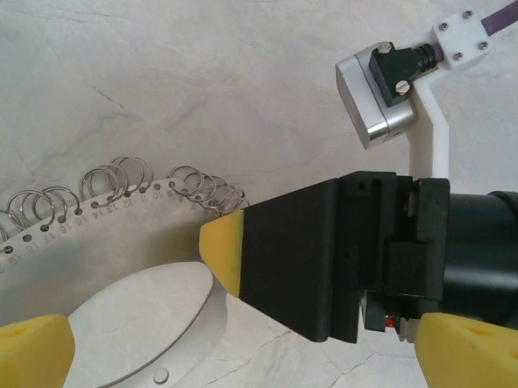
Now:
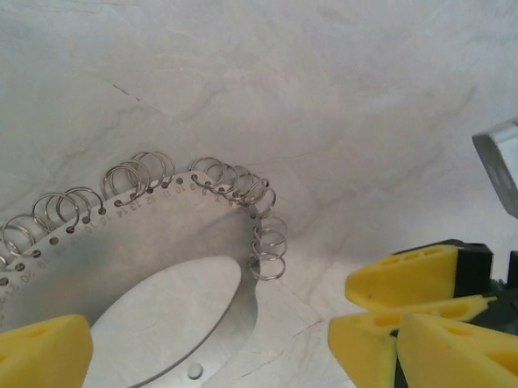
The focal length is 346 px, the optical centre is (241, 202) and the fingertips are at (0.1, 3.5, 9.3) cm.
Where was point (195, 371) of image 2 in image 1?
[161, 376]
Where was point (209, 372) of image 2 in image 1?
[175, 378]
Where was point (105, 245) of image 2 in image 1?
[79, 245]
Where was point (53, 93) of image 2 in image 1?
[39, 95]
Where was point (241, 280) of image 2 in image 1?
[212, 287]
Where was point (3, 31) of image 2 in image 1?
out of view
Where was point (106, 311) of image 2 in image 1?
[75, 311]
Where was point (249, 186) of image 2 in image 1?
[224, 196]
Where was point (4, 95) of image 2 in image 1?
out of view
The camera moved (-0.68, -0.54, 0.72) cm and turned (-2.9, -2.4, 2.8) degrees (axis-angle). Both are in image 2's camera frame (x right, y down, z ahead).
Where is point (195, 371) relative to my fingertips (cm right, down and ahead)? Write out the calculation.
Match in image 1: (161, 376)
Lens distortion: small
Corrected for the turn = (161, 376) rotated by (2.9, 2.4, -2.8) degrees = (186, 356)
Shift in y = 356 − 371 = -15 px
Pixels from centre = 356 − 202 = 154 px
Depth = (focal length × move down − pixels from centre × move ahead) ÷ shift = (346 × (-0.54) − 154 × 0.72) ÷ (-15) = (-186.84 − 110.88) ÷ (-15) = -297.72 ÷ (-15) = 19.8 cm
Right of the camera = (x − centre x) × depth ÷ focal length = (195 − 241) × 19.8 ÷ 346 = -2.6 cm
Down from the camera = (y − centre y) × depth ÷ focal length = (371 − 202) × 19.8 ÷ 346 = 9.7 cm
Offset = (right, down, depth) − fingertips = (-2.6, 9.7, 19.8) − (0.1, 3.5, 9.3) = (-2.7, 6.2, 10.5) cm
Would closing now pinch that exact spot? no
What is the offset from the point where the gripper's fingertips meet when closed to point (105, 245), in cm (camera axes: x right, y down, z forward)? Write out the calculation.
Match in image 1: (79, 245)
Lens distortion: small
Corrected for the turn = (79, 245) rotated by (2.9, 2.4, -2.8) degrees = (99, 234)
Shift in y = 234 − 245 = -11 px
Pixels from centre = 234 − 202 = 32 px
Depth = (focal length × move down − pixels from centre × move ahead) ÷ shift = (346 × (-0.54) − 32 × 0.72) ÷ (-11) = (-186.84 − 23.04) ÷ (-11) = -209.88 ÷ (-11) = 19.1 cm
Right of the camera = (x − centre x) × depth ÷ focal length = (105 − 241) × 19.1 ÷ 346 = -7.5 cm
Down from the camera = (y − centre y) × depth ÷ focal length = (245 − 202) × 19.1 ÷ 346 = 2.4 cm
Offset = (right, down, depth) − fingertips = (-7.5, 2.4, 19.1) − (0.1, 3.5, 9.3) = (-7.6, -1.1, 9.8) cm
Would closing now pinch that exact spot? no
